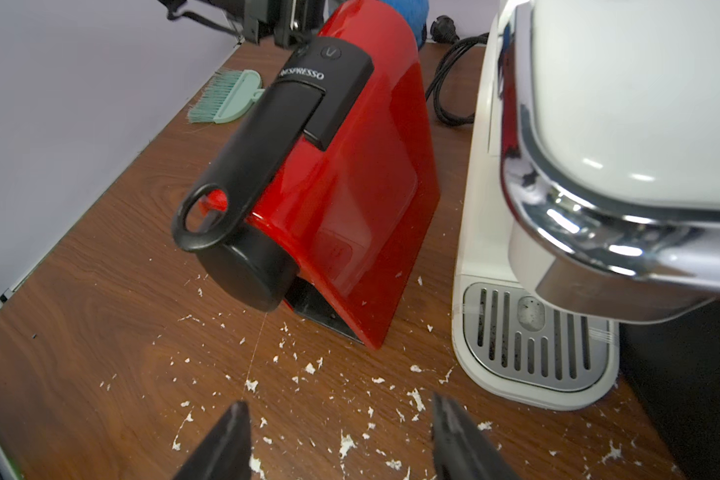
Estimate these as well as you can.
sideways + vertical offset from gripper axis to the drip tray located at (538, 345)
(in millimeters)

Right: 159 millimeters, down: 99 millimeters.

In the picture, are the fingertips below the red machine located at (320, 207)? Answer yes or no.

Yes.

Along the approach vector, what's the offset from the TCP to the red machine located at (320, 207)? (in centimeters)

10.8 centimeters.

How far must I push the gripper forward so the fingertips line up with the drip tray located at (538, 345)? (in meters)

0.130 meters.

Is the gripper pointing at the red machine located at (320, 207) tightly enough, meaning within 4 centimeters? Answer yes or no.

Yes.

